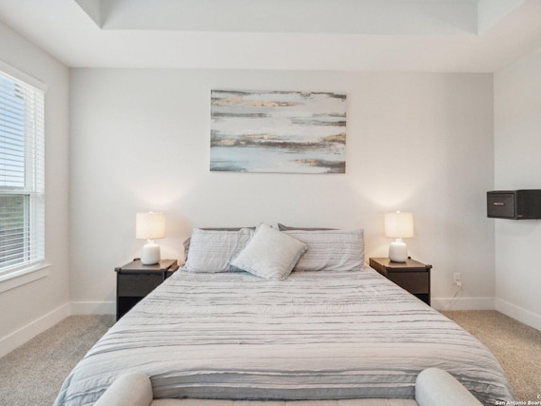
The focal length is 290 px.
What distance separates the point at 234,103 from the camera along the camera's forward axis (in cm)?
309

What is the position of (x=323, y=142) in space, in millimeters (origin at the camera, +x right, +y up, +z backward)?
(567, 648, -3121)

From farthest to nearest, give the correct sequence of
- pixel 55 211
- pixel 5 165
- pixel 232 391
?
pixel 55 211 > pixel 5 165 > pixel 232 391

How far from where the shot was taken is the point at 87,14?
7.25 feet

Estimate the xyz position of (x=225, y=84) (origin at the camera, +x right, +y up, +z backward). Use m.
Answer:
(-0.47, 1.26, -3.10)

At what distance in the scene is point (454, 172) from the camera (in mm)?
3177

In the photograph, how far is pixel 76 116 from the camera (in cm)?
308

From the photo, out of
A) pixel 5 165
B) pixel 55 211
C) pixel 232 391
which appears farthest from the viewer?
pixel 55 211

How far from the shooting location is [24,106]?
255 cm

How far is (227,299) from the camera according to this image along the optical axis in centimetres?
182

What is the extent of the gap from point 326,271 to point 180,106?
2239 millimetres

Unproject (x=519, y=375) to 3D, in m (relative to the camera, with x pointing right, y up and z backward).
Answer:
(1.69, -1.17, -1.98)

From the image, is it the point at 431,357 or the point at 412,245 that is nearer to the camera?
the point at 431,357

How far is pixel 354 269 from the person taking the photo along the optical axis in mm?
2557

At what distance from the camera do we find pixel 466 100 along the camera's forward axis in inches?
125

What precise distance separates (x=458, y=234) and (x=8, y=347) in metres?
4.26

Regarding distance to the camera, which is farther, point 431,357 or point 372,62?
point 372,62

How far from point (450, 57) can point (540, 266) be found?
7.04 ft

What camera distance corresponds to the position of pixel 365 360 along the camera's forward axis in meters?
1.19

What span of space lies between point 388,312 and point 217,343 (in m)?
0.93

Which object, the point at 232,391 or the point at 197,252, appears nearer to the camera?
the point at 232,391

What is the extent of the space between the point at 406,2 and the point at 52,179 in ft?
11.7

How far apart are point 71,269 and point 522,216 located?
4.43 metres
